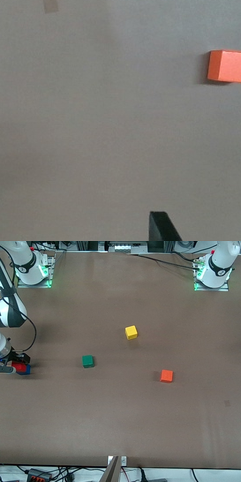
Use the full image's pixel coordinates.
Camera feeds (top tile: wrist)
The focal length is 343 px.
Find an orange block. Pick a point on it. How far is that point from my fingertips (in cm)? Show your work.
Where the fingertips would meet: pixel (50, 218), depth ≈ 16.4 cm
Orange block: pixel (227, 67), depth ≈ 54.0 cm
Forward = object depth - fingertip depth = 54.0 - 16.4 = 37.6 cm
Right of the fingertips ≈ 25.8 cm
Down from the fingertips ≈ -9.7 cm
Distance = √(forward² + right² + down²) = √(37.6² + 25.8² + (-9.7)²) = 46.6 cm
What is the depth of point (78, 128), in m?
0.60
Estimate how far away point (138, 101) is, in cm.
59.2
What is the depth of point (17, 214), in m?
0.62
